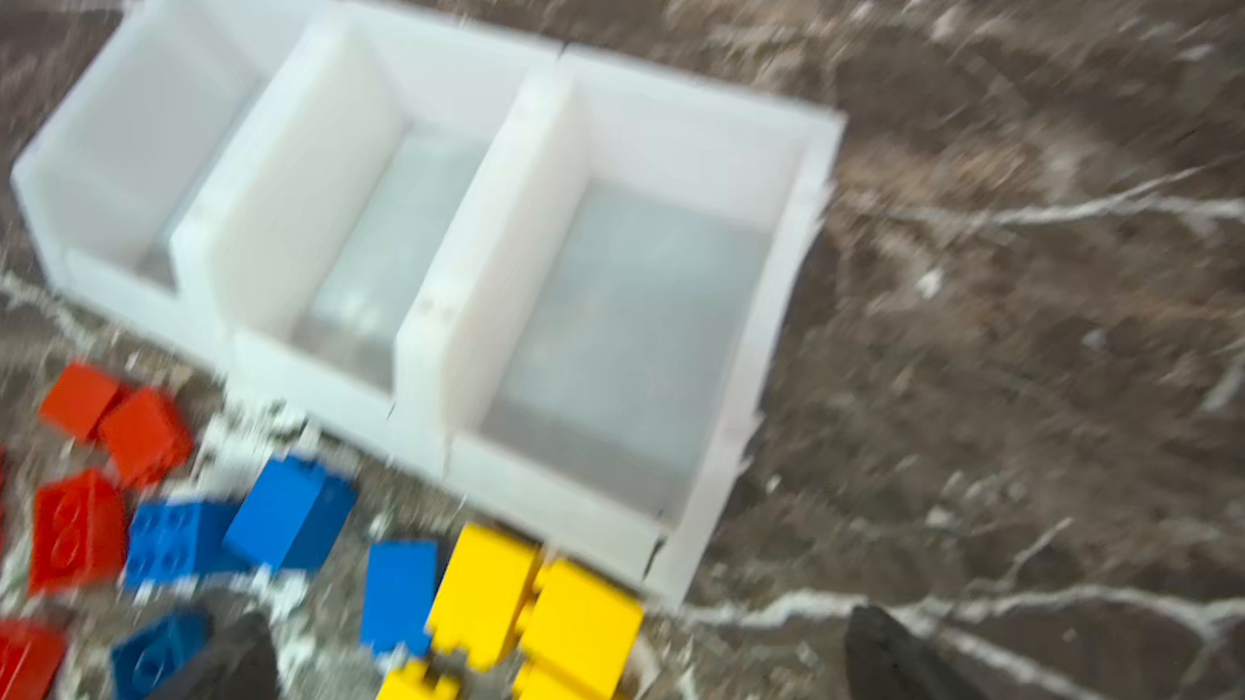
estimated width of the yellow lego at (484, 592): 3cm.
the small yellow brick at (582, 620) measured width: 4cm.
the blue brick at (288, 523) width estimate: 4cm.
